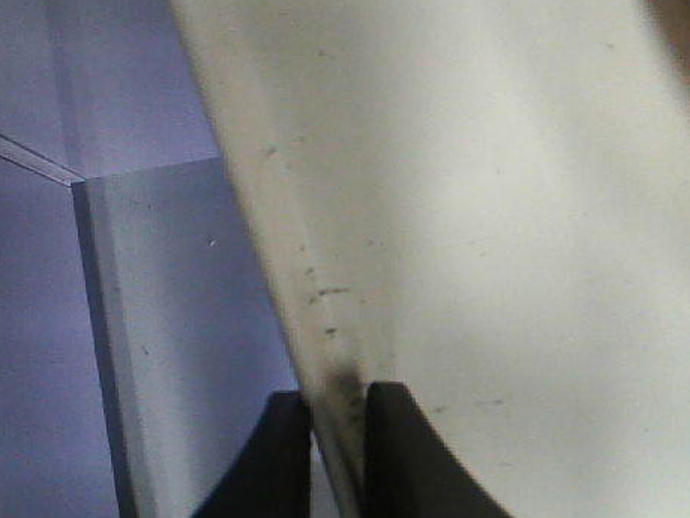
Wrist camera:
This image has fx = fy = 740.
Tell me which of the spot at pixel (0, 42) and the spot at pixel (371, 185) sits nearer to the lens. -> spot at pixel (371, 185)
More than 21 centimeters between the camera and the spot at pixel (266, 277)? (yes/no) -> No
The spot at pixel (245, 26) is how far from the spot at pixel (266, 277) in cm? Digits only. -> 4.2
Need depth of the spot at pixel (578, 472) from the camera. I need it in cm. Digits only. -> 14.0
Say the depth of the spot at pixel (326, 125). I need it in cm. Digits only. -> 12.7
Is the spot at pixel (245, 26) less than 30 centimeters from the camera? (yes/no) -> Yes
